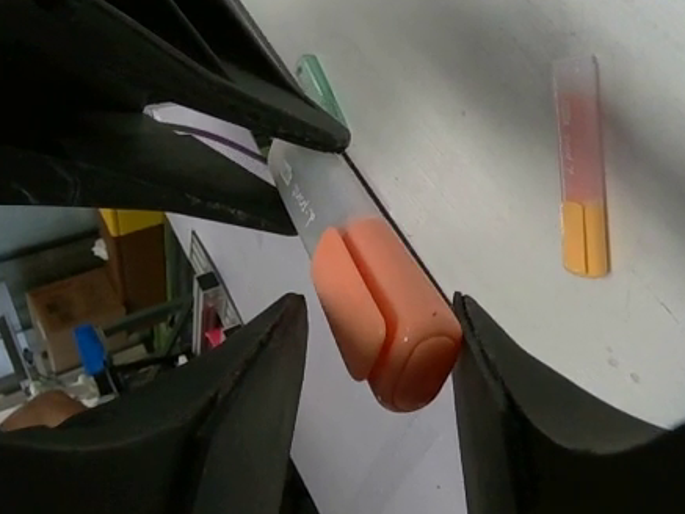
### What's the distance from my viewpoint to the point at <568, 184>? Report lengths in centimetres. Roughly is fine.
Approx. 32 cm

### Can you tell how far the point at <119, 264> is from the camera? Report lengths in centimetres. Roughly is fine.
Approx. 494 cm

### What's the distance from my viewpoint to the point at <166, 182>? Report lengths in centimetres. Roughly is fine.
Approx. 18 cm

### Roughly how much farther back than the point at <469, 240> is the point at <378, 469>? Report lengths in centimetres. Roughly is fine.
Approx. 28 cm

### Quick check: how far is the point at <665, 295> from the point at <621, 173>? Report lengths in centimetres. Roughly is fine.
Approx. 7 cm

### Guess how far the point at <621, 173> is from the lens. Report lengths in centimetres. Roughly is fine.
Approx. 30 cm

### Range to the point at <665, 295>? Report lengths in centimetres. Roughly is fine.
Approx. 30 cm

